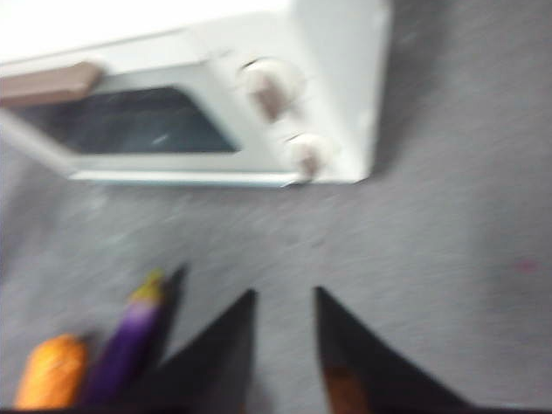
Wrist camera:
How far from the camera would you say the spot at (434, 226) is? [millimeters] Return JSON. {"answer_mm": 320}
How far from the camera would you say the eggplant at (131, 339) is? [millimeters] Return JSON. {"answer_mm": 341}
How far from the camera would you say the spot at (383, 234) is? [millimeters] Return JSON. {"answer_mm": 333}
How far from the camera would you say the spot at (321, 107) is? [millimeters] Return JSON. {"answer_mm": 253}
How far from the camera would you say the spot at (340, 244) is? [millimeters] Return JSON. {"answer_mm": 345}
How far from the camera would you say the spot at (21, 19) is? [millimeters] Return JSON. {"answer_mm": 298}
